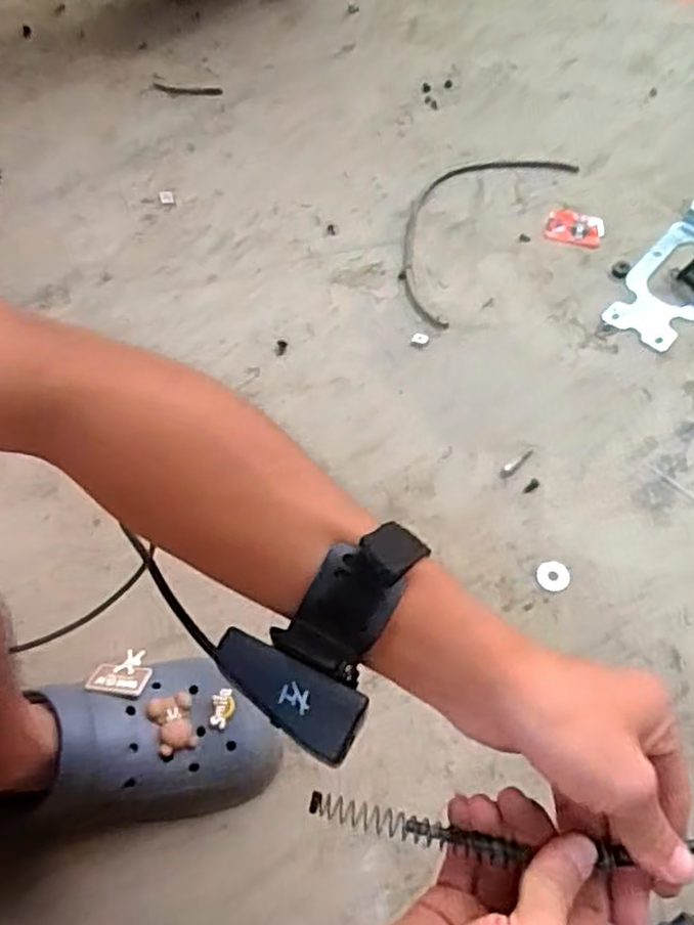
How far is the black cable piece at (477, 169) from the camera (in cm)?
90.7
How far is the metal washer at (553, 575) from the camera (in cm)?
66.1
